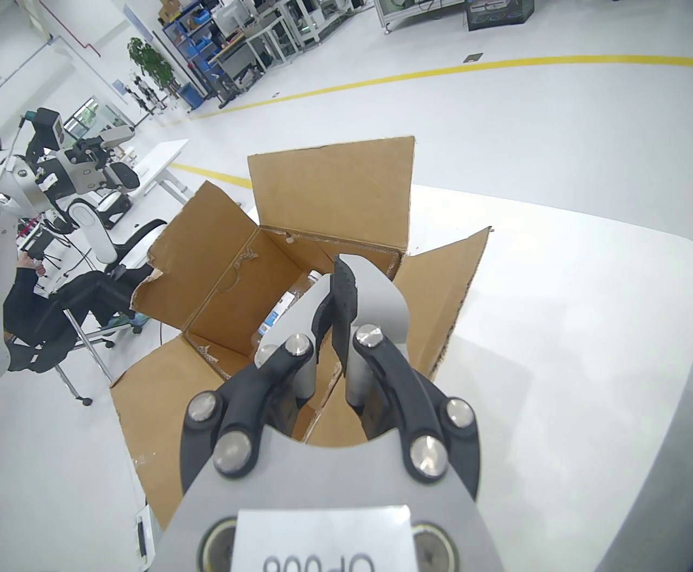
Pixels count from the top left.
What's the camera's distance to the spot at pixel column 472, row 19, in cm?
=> 199 cm or so.
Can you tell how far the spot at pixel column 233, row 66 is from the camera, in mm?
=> 4360 mm from the camera.
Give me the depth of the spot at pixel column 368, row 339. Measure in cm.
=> The depth is 8 cm.
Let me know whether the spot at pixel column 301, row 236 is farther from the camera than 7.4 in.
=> yep
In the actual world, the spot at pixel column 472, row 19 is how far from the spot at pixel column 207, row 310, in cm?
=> It comes to 304 cm.
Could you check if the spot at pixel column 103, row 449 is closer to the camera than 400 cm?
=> yep
